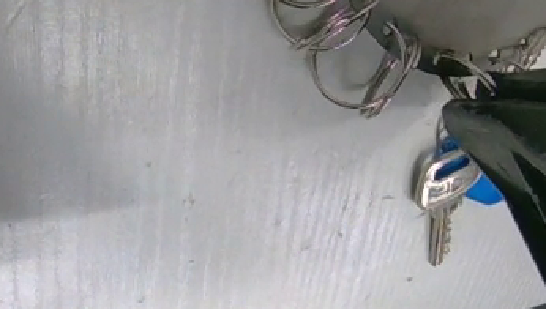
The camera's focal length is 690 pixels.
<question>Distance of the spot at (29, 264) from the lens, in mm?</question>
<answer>It's roughly 161 mm from the lens.</answer>
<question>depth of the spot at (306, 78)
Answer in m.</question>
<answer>Its depth is about 0.188 m.</answer>
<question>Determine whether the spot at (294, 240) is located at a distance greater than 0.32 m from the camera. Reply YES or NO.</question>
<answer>NO</answer>
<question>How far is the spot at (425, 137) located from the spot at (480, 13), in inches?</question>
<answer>roughly 1.6 in</answer>
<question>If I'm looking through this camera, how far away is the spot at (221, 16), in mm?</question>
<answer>Close to 164 mm.</answer>
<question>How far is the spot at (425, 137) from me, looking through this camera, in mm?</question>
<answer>The spot at (425, 137) sits about 228 mm away.</answer>
